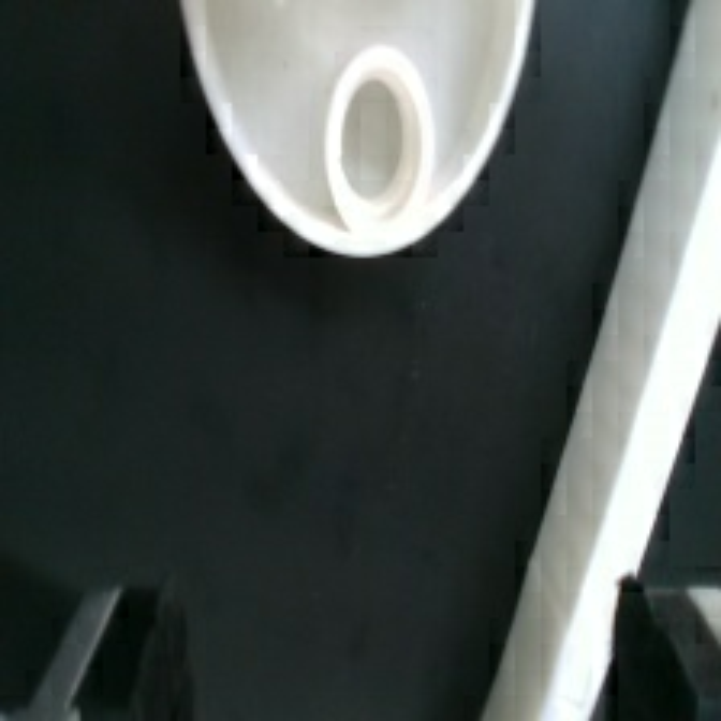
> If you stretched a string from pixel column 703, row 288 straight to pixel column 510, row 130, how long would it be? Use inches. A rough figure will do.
3
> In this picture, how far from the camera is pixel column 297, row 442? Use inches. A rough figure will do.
8
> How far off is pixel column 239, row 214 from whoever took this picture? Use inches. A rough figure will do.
7
